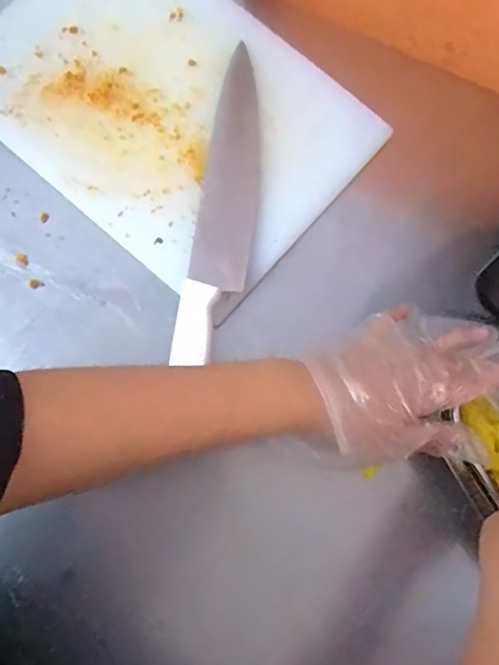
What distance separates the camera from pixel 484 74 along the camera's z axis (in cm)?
59.2

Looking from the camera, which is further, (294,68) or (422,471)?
(294,68)

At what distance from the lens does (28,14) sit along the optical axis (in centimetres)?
52.2

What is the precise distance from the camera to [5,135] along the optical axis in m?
0.485

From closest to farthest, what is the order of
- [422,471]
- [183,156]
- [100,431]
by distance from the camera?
[100,431]
[422,471]
[183,156]

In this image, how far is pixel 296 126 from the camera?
506 mm

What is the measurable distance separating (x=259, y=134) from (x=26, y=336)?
0.893 ft

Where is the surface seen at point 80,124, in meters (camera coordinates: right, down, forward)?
(-0.152, -0.185, 0.498)

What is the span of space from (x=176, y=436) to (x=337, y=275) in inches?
12.38

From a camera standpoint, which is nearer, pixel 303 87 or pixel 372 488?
pixel 372 488

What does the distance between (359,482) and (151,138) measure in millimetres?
352

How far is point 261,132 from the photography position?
50.2 cm

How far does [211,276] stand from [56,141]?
19.1 centimetres

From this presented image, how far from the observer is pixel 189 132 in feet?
1.647

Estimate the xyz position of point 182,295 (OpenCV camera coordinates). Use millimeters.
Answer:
(-55, -30, 450)

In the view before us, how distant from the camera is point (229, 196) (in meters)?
0.482

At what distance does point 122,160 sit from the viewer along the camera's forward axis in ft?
1.608

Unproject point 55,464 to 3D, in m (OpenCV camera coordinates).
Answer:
(-0.112, 0.077, 0.310)

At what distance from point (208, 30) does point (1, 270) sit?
0.292 meters

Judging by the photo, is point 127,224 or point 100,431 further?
point 127,224

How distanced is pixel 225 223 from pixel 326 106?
15.3cm

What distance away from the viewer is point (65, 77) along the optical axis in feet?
1.652

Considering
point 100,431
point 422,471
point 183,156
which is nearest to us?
point 100,431
